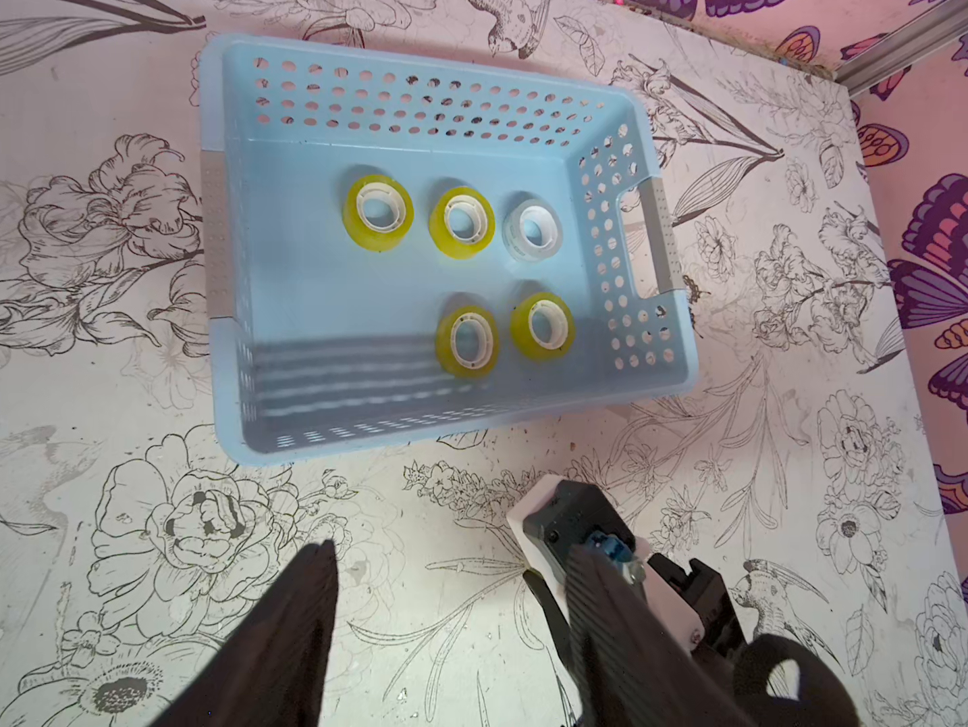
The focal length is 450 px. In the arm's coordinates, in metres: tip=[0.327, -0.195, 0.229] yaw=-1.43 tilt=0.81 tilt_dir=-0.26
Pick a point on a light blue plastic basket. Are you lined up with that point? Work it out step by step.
Light blue plastic basket: at (330, 379)
Where the gripper would land if lowered straight down: (328, 487)
Offset right in the image ~ -0.004 m
Offset up in the image ~ 0.064 m
Image right, in the arm's axes = (cos(yaw), sin(yaw)) = (cos(-1.43), sin(-1.43)) = (0.140, -0.990)
Image up, in the arm's axes = (-sin(yaw), cos(yaw)) = (0.990, 0.140)
Move = offset right * image right + offset up * image up = -0.004 * (0.140, -0.990) + 0.064 * (0.990, 0.140) = (0.063, 0.013) m
Goal = tip + move = (0.327, -0.195) + (0.063, 0.013) = (0.390, -0.182) m
Distance to move = sqrt(0.063**2 + 0.013**2) = 0.064 m
Lined up (within 0.02 m)? 0.064 >= 0.02, so no
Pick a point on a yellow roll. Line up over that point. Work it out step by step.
Yellow roll: at (379, 235)
Where the gripper would land if lowered straight down: (328, 487)
Offset right in the image ~ 0.021 m
Offset up in the image ~ 0.156 m
Image right, in the arm's axes = (cos(yaw), sin(yaw)) = (cos(-1.43), sin(-1.43)) = (0.140, -0.990)
Image up, in the arm's axes = (-sin(yaw), cos(yaw)) = (0.990, 0.140)
Move = offset right * image right + offset up * image up = 0.021 * (0.140, -0.990) + 0.156 * (0.990, 0.140) = (0.157, 0.001) m
Goal = tip + move = (0.327, -0.195) + (0.157, 0.001) = (0.484, -0.194) m
Distance to move = sqrt(0.157**2 + 0.001**2) = 0.157 m
Already lined up (within 0.02 m)? 0.157 >= 0.02, so no
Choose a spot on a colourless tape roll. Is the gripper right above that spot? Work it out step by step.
Colourless tape roll: at (532, 230)
Where the gripper would land if lowered straight down: (328, 487)
Offset right in the image ~ 0.155 m
Offset up in the image ~ 0.188 m
Image right, in the arm's axes = (cos(yaw), sin(yaw)) = (cos(-1.43), sin(-1.43)) = (0.140, -0.990)
Image up, in the arm's axes = (-sin(yaw), cos(yaw)) = (0.990, 0.140)
Move = offset right * image right + offset up * image up = 0.155 * (0.140, -0.990) + 0.188 * (0.990, 0.140) = (0.208, -0.127) m
Goal = tip + move = (0.327, -0.195) + (0.208, -0.127) = (0.535, -0.322) m
Distance to move = sqrt(0.208**2 + (-0.127)**2) = 0.244 m
Lined up (within 0.02 m)? 0.244 >= 0.02, so no
